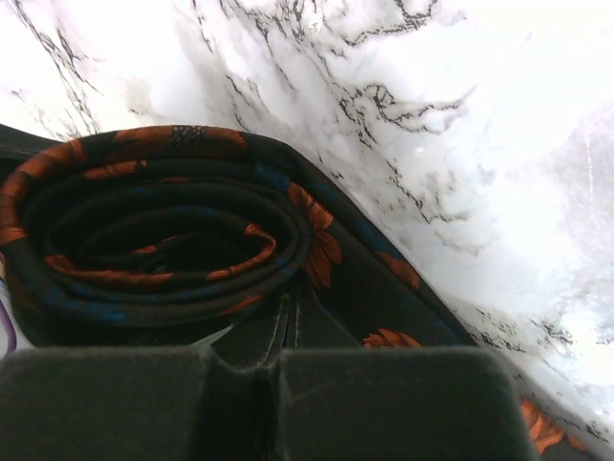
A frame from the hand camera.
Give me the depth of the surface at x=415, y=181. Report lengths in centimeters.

11.5cm

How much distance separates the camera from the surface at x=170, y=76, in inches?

5.9in

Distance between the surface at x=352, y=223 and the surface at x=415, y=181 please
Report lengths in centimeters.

2.6cm

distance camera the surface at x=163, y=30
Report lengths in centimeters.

14.3cm

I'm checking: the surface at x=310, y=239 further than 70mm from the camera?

yes

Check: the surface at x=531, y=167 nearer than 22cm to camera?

yes

